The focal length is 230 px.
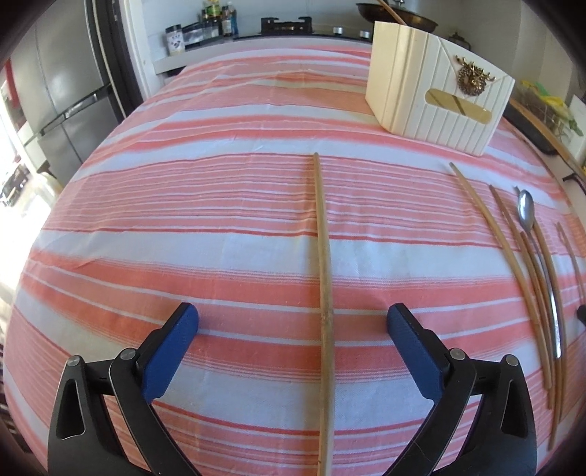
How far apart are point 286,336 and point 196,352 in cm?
4.7

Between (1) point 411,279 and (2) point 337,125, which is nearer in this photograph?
(1) point 411,279

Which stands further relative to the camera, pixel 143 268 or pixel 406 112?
pixel 406 112

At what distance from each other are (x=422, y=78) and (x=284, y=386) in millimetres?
258

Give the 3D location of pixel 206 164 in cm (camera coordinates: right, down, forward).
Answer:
(-7.2, -6.7, 17.6)

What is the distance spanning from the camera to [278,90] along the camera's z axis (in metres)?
0.266

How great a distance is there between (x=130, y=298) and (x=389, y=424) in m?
0.159

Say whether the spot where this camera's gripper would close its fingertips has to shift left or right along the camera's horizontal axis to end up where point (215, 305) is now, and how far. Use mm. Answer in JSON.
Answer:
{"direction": "left", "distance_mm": 39}

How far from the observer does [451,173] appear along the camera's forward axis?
172 mm

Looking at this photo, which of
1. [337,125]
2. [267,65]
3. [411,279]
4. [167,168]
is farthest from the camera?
[267,65]

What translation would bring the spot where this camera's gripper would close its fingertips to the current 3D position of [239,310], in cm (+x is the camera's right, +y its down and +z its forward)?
(-2.6, 0.0, -2.1)

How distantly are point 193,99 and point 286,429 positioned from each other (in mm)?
391

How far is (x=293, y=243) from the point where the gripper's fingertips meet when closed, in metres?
0.034

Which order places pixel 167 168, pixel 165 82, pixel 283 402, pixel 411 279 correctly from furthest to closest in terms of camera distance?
1. pixel 165 82
2. pixel 167 168
3. pixel 411 279
4. pixel 283 402

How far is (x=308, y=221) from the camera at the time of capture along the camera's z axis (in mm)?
140

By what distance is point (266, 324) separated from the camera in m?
0.106

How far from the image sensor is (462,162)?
0.601 feet

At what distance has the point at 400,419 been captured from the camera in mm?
75

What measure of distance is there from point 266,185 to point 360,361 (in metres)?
0.128

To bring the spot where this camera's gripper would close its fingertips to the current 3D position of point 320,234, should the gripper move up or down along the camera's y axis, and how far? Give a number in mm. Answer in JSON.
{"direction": "up", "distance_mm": 39}

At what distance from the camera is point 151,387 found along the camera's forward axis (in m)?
0.054

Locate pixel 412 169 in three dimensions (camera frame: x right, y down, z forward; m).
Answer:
(0.107, -0.064, 0.171)

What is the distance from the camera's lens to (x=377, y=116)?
0.220 m

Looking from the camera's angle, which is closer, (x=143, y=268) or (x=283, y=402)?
(x=283, y=402)

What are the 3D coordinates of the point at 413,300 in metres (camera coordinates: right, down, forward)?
(0.068, 0.032, 0.109)

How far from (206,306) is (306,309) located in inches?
2.05

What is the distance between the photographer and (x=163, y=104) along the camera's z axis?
0.935 feet
